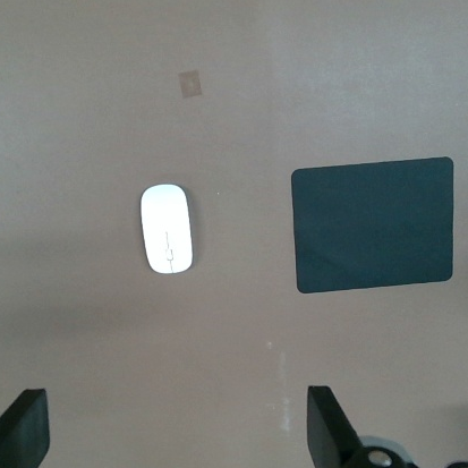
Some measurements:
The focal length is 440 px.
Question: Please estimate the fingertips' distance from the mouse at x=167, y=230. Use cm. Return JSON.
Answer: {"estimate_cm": 39.0}

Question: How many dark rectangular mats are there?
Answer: There is one dark rectangular mat.

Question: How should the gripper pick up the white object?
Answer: Gently, by its two long sides.

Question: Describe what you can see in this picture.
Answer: A white computer mouse and a dark teal mat with rounded corners lie apart on a plain beige-grey surface. There is a small brownish square mark on the surface near the top. Black gripper parts show at the bottom edge.

